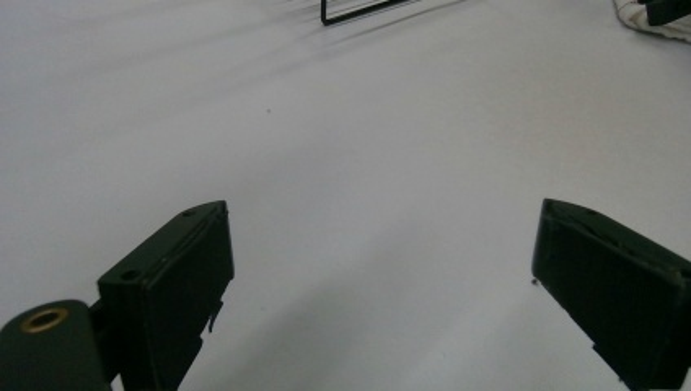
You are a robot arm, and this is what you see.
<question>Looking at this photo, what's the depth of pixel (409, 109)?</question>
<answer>Roughly 22.8 cm.</answer>
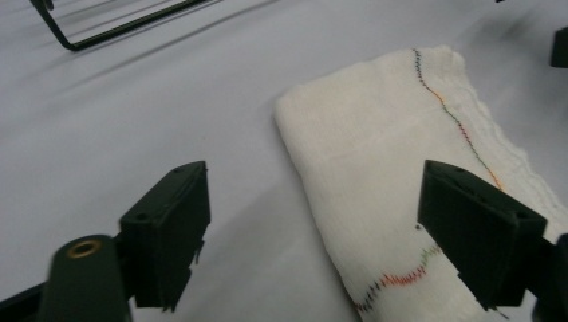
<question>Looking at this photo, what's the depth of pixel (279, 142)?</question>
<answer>Roughly 16.5 cm.</answer>
